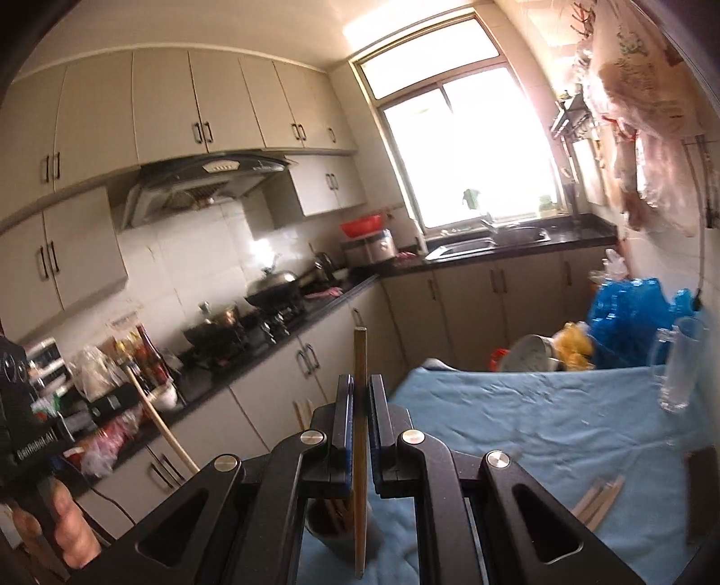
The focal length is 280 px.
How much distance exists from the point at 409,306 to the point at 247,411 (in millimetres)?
1145

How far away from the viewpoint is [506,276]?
1283 millimetres

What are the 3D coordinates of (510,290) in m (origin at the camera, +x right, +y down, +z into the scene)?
(0.823, -0.111, 1.299)

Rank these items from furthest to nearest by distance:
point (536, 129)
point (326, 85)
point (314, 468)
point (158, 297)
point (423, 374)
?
point (326, 85)
point (536, 129)
point (158, 297)
point (423, 374)
point (314, 468)

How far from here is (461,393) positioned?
1.771 ft

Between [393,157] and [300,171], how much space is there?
0.798 metres

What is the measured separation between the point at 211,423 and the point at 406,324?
1.314 meters

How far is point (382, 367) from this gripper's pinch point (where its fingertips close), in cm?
161.1

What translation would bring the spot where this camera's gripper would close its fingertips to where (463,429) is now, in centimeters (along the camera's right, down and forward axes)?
(19.7, 18.0, 31.6)

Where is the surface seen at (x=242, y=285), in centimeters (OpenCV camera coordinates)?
(-67.4, -15.0, 156.4)

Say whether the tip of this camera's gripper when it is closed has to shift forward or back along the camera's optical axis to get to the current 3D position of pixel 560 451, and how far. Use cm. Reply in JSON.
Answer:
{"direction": "forward", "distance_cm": 17.1}

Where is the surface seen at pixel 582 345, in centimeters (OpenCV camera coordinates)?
(70.7, 10.8, 63.5)

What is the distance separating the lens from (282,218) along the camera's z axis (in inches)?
67.32

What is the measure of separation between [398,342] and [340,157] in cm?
147.1

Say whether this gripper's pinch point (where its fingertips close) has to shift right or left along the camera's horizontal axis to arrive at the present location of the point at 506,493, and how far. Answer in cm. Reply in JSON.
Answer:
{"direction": "right", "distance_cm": 3.6}

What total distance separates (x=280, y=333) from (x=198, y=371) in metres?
0.409

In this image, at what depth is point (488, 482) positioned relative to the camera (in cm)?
5.7

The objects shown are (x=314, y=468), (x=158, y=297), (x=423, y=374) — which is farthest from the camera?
(x=158, y=297)

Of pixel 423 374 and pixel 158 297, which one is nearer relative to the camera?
pixel 423 374

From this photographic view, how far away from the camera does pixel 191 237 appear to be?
1.304 metres

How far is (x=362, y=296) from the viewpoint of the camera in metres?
1.572

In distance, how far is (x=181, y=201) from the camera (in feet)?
3.628

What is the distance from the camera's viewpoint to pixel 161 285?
1162 millimetres

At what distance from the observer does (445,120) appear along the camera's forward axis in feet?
5.274

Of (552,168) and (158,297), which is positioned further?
(552,168)

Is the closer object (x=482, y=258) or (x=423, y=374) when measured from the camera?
(x=423, y=374)

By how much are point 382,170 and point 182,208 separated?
1471 millimetres
